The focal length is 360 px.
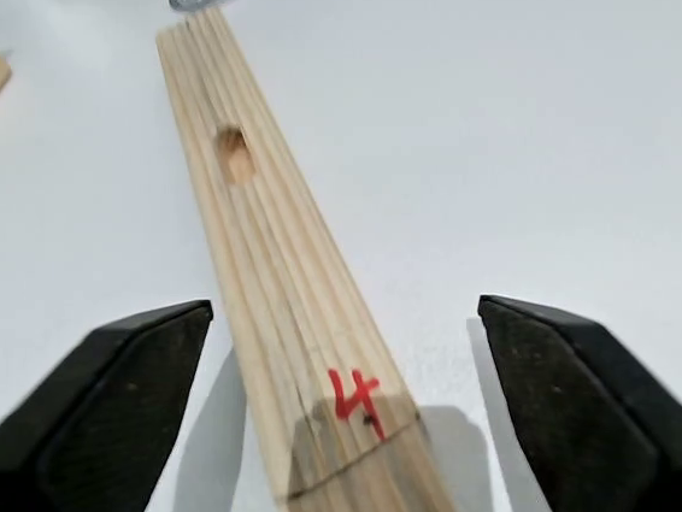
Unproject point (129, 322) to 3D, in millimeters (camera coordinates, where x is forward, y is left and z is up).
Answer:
(76, 44, -14)

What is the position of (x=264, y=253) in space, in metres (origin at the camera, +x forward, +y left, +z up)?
(0.118, 0.025, 0.001)

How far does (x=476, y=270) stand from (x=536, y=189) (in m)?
0.04

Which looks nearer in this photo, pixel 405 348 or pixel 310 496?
pixel 310 496

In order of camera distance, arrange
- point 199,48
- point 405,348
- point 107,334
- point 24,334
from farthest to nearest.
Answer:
point 199,48
point 24,334
point 405,348
point 107,334

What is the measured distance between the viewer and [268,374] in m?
0.10

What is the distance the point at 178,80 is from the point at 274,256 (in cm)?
10.1

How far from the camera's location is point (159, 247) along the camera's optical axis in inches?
5.85

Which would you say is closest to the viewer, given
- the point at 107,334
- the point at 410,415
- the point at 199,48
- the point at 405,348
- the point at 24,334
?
the point at 107,334

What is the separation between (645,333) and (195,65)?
19.2 cm

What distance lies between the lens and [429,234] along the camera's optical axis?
128 mm

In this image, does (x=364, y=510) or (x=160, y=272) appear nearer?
(x=364, y=510)

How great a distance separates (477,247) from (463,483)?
0.07 metres

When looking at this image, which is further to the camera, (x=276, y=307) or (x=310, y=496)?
(x=276, y=307)

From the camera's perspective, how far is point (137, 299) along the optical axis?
0.14 meters

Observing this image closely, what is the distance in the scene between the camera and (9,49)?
0.27 metres

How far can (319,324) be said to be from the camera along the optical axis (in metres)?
0.10

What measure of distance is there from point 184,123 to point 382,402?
131 millimetres

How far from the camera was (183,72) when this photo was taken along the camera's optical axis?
16.6 cm

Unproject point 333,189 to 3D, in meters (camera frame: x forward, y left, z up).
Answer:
(0.148, 0.003, 0.026)

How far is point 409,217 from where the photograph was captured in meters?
0.13

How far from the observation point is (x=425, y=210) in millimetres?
134

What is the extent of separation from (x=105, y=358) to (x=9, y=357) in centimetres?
11.4
